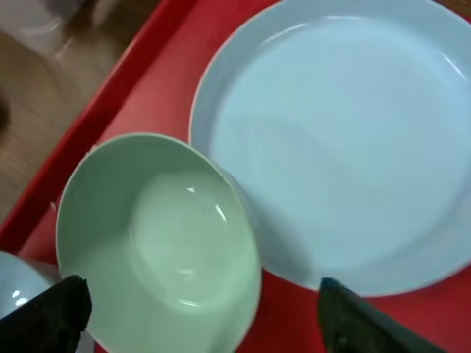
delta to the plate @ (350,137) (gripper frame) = right 3.8 in, up 0.4 in, forward 4.8 in
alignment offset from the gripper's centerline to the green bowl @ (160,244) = left 1.1 in, down 2.4 in
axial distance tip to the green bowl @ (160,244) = 4.1 in
